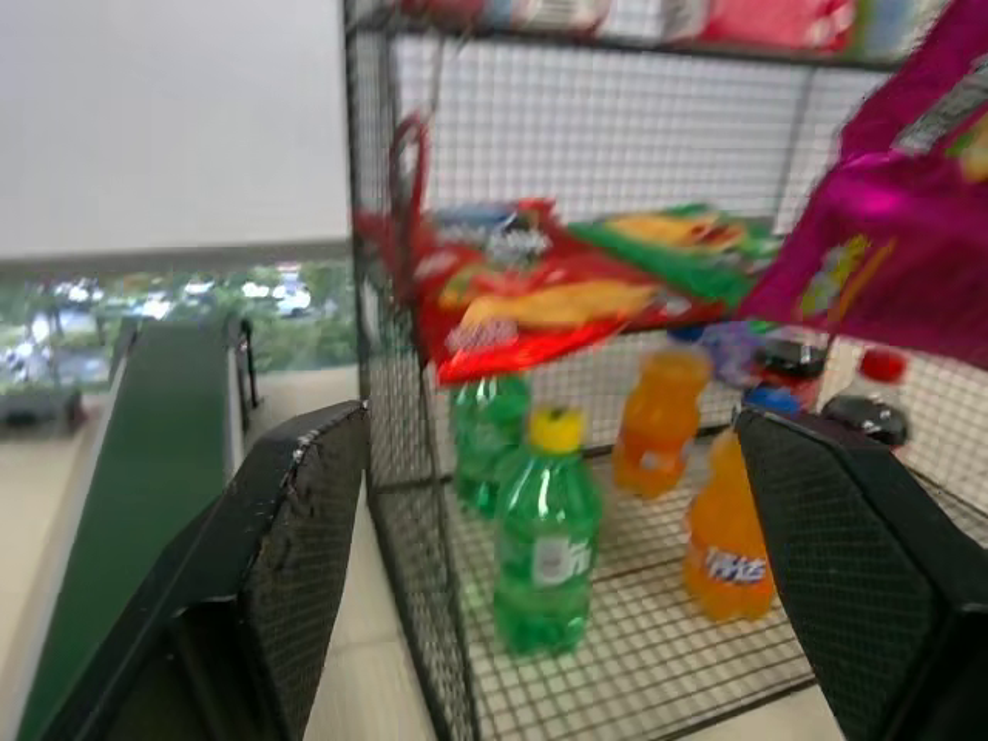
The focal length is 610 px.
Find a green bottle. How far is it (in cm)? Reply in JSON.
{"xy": [550, 508], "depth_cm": 31.7}
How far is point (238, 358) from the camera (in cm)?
55.7
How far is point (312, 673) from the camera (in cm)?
7.3
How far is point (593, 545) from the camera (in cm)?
33.3
